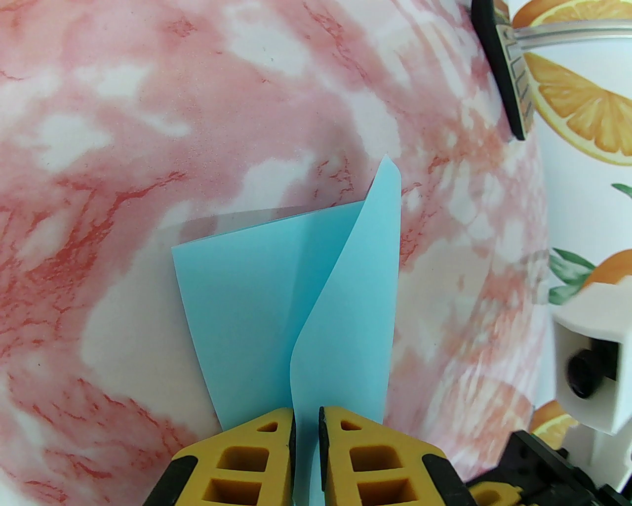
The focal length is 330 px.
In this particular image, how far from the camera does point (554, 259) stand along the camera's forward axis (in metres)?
0.46

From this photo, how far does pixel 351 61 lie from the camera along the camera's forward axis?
0.11m

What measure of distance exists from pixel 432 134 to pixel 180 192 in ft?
0.42

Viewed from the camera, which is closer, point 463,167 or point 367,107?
point 367,107

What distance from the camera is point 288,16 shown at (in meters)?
0.09

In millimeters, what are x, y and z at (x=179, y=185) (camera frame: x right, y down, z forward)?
(-30, -16, 74)

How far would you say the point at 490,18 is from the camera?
0.654 feet

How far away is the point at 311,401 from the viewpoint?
3.77 inches

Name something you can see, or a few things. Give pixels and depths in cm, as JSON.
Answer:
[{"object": "desk", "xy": [122, 123], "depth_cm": 6.3}]

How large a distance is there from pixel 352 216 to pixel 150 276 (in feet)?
0.21

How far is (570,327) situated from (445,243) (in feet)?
0.28

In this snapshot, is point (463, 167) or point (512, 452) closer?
point (512, 452)

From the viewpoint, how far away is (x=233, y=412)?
82 mm

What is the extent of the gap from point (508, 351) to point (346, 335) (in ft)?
0.81

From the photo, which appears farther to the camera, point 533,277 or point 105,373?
point 533,277

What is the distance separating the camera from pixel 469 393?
19.4cm

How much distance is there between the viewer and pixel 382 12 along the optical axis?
0.13 m

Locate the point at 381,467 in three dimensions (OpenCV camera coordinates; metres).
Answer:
(0.019, 0.055, 0.071)
